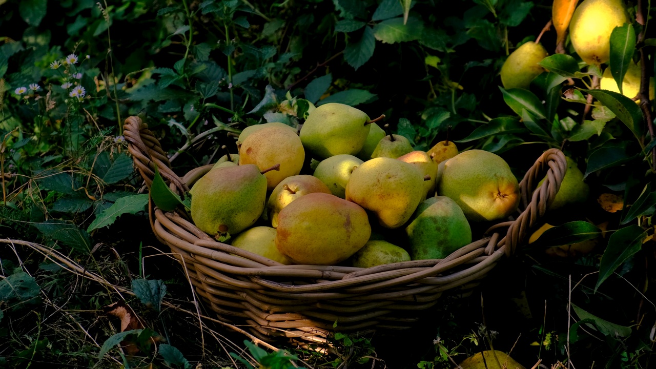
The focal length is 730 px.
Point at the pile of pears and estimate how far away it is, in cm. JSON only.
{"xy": [349, 192], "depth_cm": 78.2}
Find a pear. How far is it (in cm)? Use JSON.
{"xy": [321, 229], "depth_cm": 71.2}
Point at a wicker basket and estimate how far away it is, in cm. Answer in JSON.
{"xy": [318, 284], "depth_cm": 68.8}
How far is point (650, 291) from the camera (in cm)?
82.2
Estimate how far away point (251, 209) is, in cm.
78.7
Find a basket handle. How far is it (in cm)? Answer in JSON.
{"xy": [539, 196], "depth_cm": 74.1}
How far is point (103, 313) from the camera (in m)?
0.785
